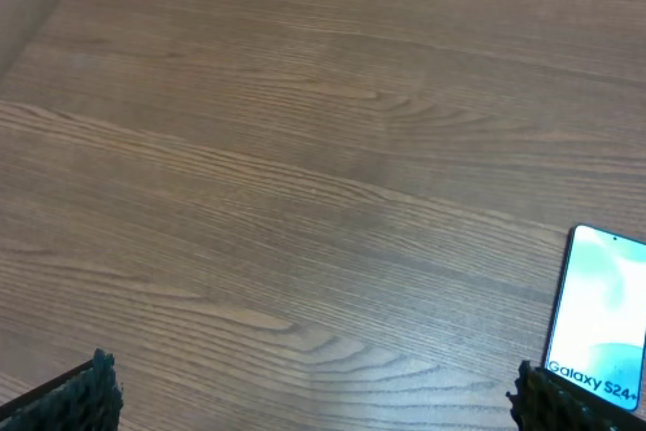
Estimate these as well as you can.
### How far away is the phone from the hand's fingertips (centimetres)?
38.4

